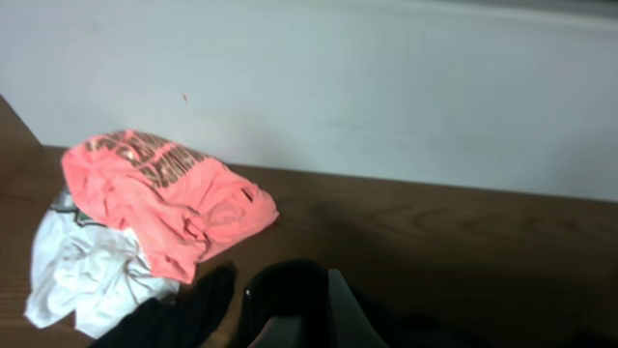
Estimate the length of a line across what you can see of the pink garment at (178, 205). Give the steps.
Actual size ≈ 31.9 cm
Edge pixels: (101, 135), (226, 249)
Apparent size = √((226 − 101)² + (249 − 135)²) = 169 px
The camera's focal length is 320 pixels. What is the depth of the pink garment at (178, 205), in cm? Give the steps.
Depth = focal length × actual size ÷ apparent size = 320 × 31.9 ÷ 169 = 60.4 cm
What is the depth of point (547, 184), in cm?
67.5
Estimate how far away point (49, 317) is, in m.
0.46
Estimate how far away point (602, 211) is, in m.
0.68
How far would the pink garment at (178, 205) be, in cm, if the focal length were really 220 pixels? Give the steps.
Depth = focal length × actual size ÷ apparent size = 220 × 31.9 ÷ 169 = 41.5 cm
